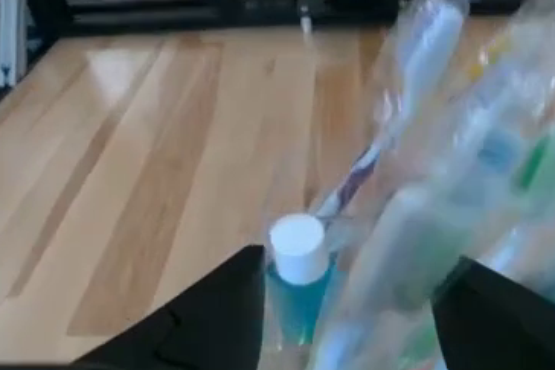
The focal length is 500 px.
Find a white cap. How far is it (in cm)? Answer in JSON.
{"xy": [302, 261], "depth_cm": 19.9}
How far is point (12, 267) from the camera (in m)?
0.33
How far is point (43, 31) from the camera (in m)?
0.58
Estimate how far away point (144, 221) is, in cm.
34.7
